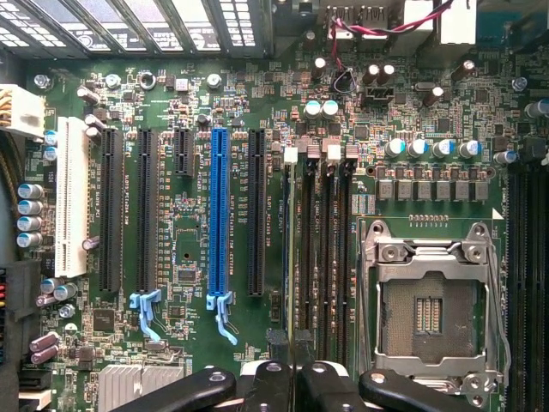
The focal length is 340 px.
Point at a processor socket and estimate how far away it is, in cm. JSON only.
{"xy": [427, 301], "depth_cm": 18.5}
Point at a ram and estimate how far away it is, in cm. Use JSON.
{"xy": [286, 257], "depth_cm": 18.5}
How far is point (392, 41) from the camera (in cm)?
17.5
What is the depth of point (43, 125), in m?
0.19
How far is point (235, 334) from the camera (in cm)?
19.0
